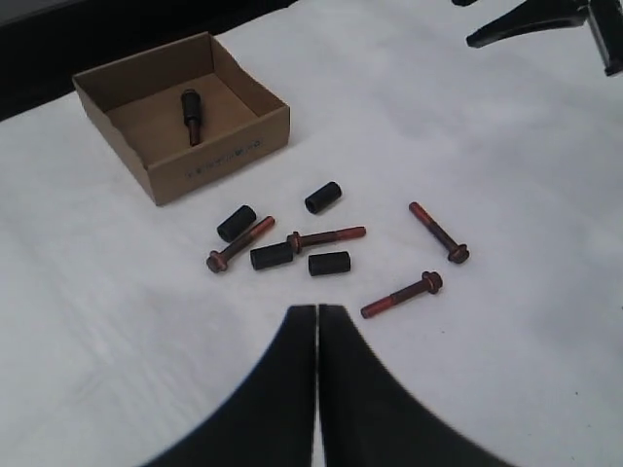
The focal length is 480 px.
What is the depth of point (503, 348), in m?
0.380
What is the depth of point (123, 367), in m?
0.351
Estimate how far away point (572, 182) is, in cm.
49.7
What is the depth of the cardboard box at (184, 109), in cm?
47.4
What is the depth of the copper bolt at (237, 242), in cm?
42.6
